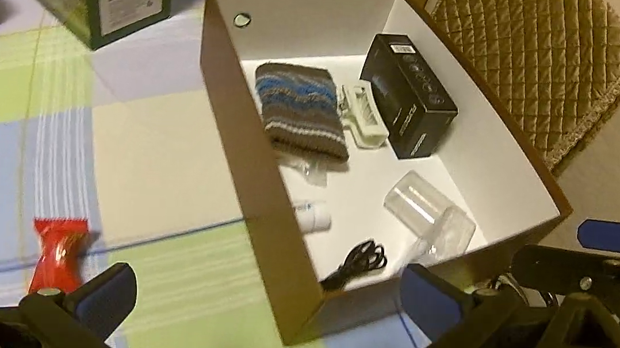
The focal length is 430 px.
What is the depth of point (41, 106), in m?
0.420
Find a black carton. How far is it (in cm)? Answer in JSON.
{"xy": [416, 106], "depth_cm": 41.0}
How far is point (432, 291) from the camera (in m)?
0.110
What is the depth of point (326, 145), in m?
0.400
